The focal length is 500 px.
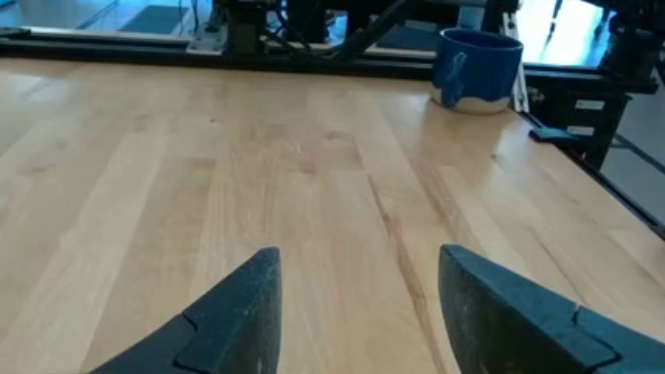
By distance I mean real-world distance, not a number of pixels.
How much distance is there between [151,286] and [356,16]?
3.575 ft

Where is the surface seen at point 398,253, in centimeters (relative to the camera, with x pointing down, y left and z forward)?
(4.7, -4.6, 36.2)

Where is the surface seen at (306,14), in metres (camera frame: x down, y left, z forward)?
(-0.395, 0.060, 1.141)

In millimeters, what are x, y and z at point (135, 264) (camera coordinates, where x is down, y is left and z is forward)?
(50, 128, 322)

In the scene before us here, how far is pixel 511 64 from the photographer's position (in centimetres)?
61.4

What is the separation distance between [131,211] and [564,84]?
0.64 metres

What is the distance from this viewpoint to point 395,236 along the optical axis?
0.38 m

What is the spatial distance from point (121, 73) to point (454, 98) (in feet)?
1.42

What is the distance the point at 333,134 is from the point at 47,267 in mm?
313

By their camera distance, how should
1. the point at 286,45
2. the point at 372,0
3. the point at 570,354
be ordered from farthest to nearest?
the point at 372,0 → the point at 286,45 → the point at 570,354

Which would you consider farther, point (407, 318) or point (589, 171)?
point (589, 171)

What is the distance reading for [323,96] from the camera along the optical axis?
64.6cm

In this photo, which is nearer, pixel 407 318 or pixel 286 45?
pixel 407 318

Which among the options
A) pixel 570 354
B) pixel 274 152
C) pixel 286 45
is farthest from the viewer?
pixel 286 45

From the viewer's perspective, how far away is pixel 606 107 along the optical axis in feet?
2.55

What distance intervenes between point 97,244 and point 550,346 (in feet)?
1.08

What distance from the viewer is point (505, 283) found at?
0.09 metres

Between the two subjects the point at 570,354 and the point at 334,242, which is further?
the point at 334,242

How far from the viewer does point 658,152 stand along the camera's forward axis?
7.834 ft

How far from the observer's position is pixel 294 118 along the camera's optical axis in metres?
0.57

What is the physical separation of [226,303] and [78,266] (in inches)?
11.04

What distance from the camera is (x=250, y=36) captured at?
710 mm

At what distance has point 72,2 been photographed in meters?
3.59
